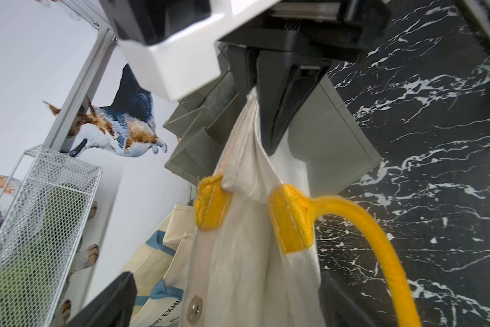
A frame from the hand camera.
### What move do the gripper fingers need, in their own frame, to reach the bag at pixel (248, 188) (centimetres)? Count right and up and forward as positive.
[1.3, 0.9, 6.0]

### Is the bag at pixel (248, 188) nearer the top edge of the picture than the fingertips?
yes

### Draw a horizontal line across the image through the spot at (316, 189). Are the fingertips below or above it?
below

